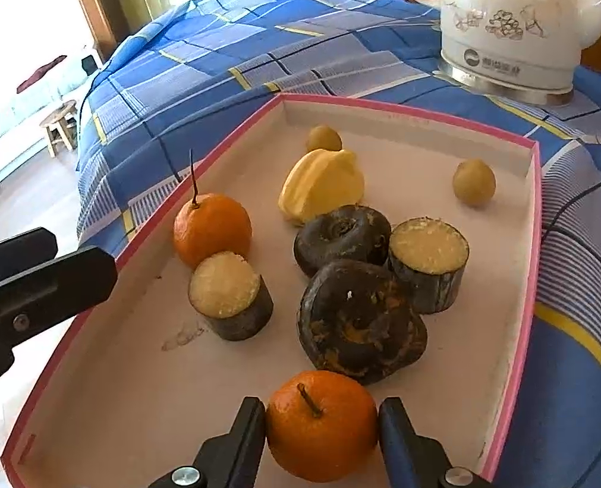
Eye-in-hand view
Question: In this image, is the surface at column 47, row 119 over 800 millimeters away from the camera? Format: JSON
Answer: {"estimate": true}

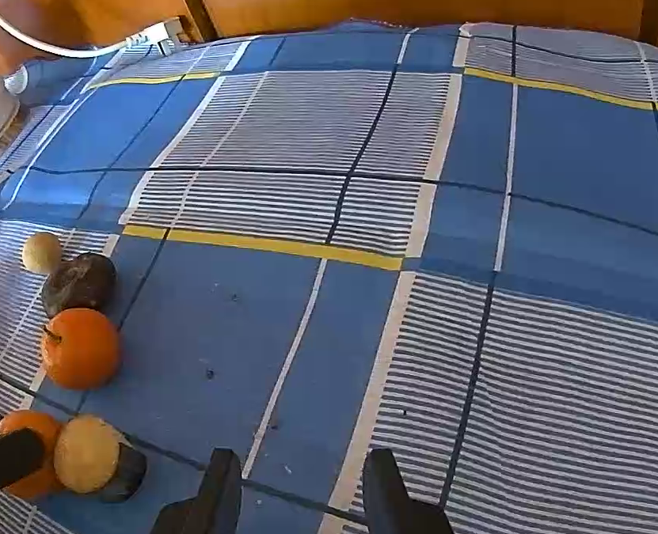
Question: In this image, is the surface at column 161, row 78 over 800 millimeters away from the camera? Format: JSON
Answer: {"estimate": false}

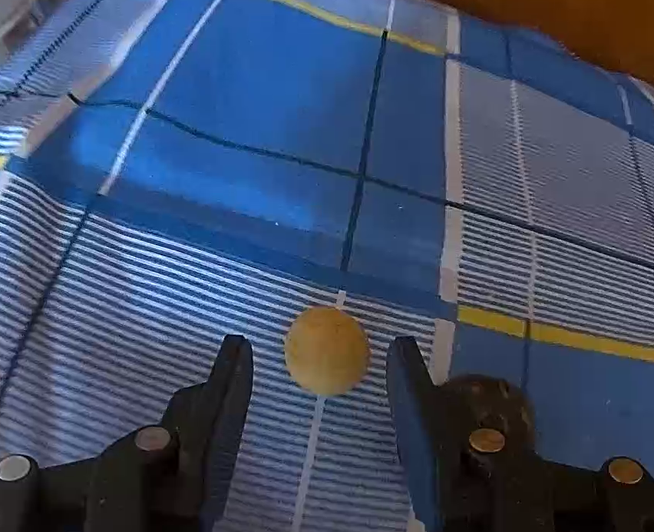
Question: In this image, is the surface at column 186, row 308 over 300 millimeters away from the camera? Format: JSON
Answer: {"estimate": false}

